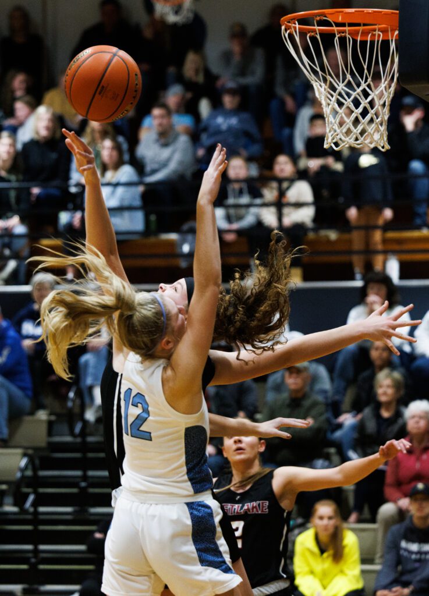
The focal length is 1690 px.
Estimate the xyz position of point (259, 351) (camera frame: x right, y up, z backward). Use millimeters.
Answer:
(164, -196, -6153)

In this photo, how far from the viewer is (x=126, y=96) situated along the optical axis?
730 centimetres

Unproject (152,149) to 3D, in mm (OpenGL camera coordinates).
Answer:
(-618, 1477, -16749)

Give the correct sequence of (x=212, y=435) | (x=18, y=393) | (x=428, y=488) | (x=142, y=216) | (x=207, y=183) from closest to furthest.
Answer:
(x=207, y=183) → (x=212, y=435) → (x=428, y=488) → (x=18, y=393) → (x=142, y=216)

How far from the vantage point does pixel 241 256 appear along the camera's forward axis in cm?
1545

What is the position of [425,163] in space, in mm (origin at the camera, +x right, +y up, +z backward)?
(2052, 1306, -16421)

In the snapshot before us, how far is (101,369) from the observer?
14.1 meters

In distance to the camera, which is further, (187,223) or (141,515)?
(187,223)

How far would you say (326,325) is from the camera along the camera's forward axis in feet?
50.2

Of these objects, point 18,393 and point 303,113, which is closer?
point 18,393

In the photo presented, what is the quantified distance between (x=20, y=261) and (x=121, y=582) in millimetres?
11012

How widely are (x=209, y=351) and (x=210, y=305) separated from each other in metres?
0.74

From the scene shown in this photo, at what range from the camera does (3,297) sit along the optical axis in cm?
1582

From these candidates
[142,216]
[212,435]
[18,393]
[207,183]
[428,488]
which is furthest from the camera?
[142,216]

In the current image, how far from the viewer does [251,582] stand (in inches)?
273

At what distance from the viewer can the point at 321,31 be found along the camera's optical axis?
8.51 m

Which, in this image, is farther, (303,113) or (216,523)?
(303,113)

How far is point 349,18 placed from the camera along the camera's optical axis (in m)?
7.84

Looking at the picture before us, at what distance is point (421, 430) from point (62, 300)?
6561mm

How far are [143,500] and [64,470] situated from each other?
8.74 m

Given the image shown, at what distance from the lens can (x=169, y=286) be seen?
582 centimetres

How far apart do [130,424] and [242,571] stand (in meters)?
0.79

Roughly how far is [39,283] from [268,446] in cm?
270
